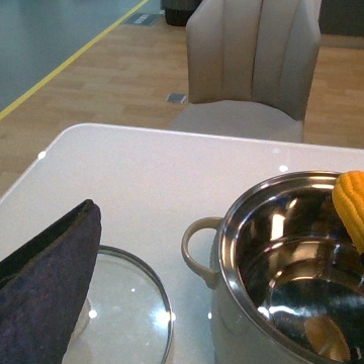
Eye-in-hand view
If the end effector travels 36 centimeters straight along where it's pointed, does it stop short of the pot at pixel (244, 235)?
no
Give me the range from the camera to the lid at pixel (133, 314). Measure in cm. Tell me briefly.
Its depth is about 47.1 centimeters.
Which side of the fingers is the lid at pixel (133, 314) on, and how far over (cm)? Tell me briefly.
Roughly 12.0 centimeters to the left for the lid at pixel (133, 314).
